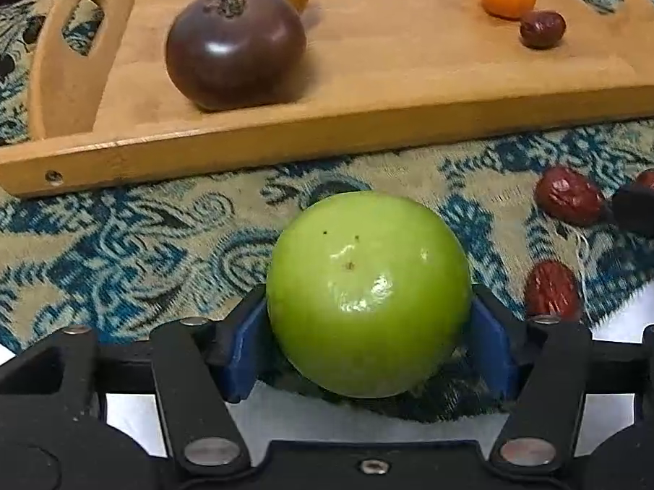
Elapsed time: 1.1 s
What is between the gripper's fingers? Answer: A round, shiny green fruit is between the gripper's fingers.
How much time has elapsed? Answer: 1.1 seconds
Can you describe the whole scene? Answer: A black gripper with blue pads is closed around a round, shiny green fruit above a patterned cloth. Behind it is a wooden tray with a dark purple round item and some small orange and dark red items on it. A few wrinkled red fruits lie on the cloth to the right.
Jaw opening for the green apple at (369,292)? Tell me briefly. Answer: Around 51 mm across.
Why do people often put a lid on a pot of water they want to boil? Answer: A lid traps heat, so the water boils faster.
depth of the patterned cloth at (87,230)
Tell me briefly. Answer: Roughly 195 mm from the viewpoint.
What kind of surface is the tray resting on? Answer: It is resting on a beige cloth with a dark blue-green paisley-like pattern.
